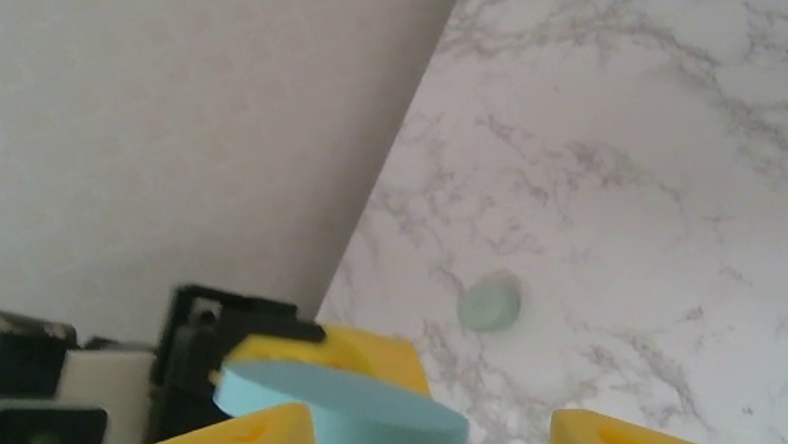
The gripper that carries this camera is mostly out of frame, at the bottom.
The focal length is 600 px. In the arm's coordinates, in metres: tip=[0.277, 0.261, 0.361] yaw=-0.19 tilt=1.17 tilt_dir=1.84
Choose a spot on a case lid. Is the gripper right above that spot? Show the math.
Case lid: at (352, 405)
Going straight down, the gripper lands: right of the image
Offset right in the image ≈ -0.024 m
Offset up in the image ≈ 0.008 m
Image right, in the arm's axes = (cos(yaw), sin(yaw)) = (cos(-0.19), sin(-0.19)) = (0.982, -0.189)
Image up, in the arm's axes = (-sin(yaw), cos(yaw)) = (0.189, 0.982)
Move = offset right × image right + offset up × image up = -0.024 × (0.982, -0.189) + 0.008 × (0.189, 0.982) = (-0.022, 0.012) m
New position = tip + move = (0.277, 0.261) + (-0.022, 0.012) = (0.255, 0.273) m
Distance to move = √((-0.022)² + 0.012²) = 0.025 m
Lined up (within 0.02 m)? 0.025 ≥ 0.02, so no
